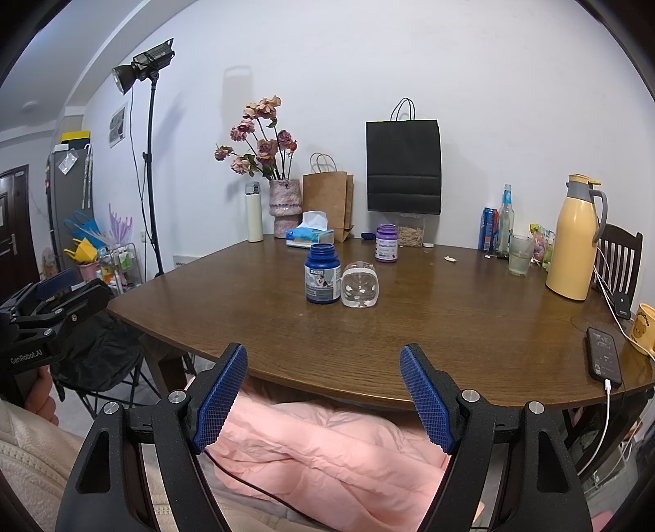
What distance separates the blue jar near [322, 273] from the camera? Use a full sentence. Not visible? Then just say None. -> Looking through the camera, the blue jar near [322, 273] is about 42.2 cm away.
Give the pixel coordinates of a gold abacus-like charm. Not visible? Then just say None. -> None
Work out how far pixel [214, 256] is from pixel [308, 246]. Tell me briefly. -> From pixel [214, 256] to pixel [308, 246] it is 31.6 cm.
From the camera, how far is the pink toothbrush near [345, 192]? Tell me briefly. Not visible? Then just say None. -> None
Depth-wise, which is further back, pixel [246, 266] or pixel [418, 225]? Use a full sentence. -> Of the two, pixel [246, 266] and pixel [418, 225], the farther is pixel [418, 225].
Give the pixel coordinates of the worktop. Not visible? Then just say None. -> [450, 327]
